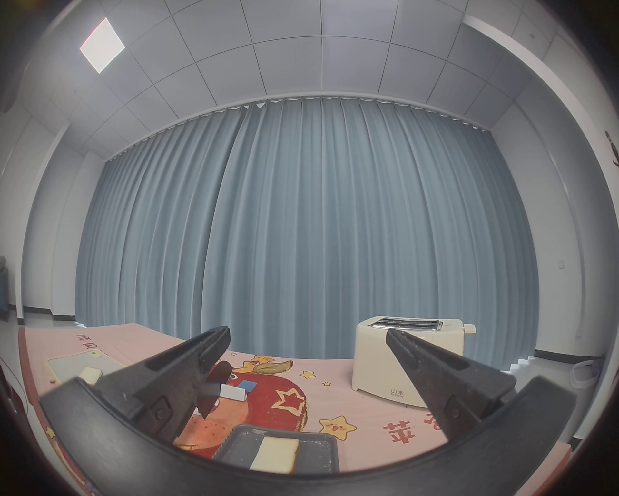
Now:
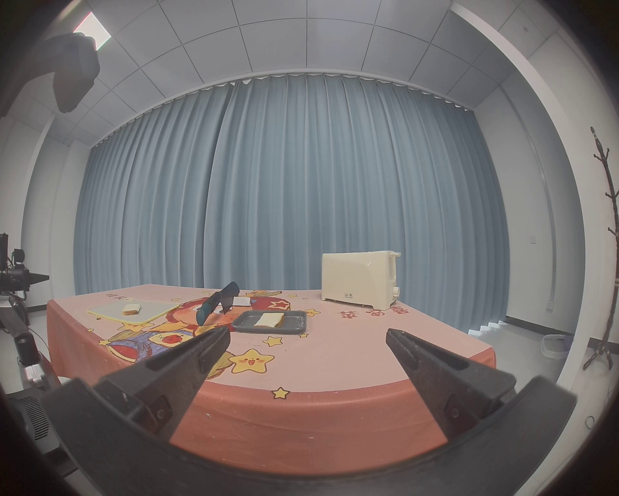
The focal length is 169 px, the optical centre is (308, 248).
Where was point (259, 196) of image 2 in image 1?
[269, 228]
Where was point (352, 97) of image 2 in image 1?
[370, 121]
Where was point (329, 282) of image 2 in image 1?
[365, 368]
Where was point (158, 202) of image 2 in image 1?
[160, 227]
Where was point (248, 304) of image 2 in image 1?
[242, 398]
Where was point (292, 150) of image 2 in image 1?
[307, 177]
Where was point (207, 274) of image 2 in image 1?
[205, 313]
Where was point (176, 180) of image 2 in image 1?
[181, 204]
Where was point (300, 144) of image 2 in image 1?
[316, 170]
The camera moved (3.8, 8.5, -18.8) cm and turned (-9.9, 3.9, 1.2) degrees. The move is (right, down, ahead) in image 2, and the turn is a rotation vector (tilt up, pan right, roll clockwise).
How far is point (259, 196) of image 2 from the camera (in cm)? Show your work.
Match in image 1: (269, 228)
Lens distortion: small
Corrected for the turn = (269, 228) rotated by (9.9, -3.9, -1.2) degrees = (254, 198)
Parallax in x = 254 - 259 = -5 px, too small to triangulate
Depth by eye: about 124.3 cm
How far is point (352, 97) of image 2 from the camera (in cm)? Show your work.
Match in image 1: (370, 121)
Lens distortion: too large to triangulate
Depth by eye: about 130.0 cm
